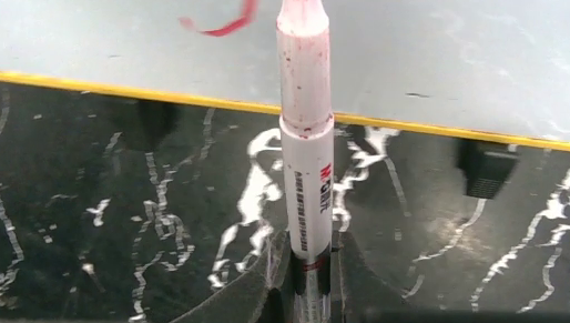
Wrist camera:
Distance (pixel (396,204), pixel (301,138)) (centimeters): 14
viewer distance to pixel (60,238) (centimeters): 27
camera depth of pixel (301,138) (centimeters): 9
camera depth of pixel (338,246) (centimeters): 12
